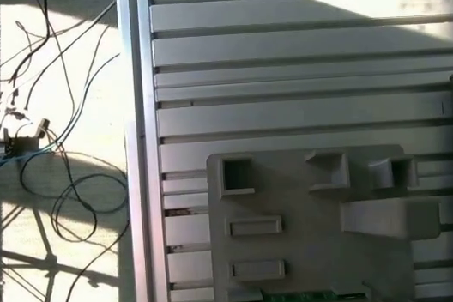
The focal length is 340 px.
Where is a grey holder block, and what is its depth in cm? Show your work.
Pixel: (405, 219)
Edges: (390, 198), (390, 236)
Apparent size = 236 − 198 = 38 px
True size ≈ 2.7 cm
Distance = focal length × true size ÷ apparent size = 340 × 2.7 ÷ 38 = 24.2 cm
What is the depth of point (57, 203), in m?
1.187
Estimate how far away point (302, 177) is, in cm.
36.7
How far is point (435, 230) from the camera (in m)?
0.228
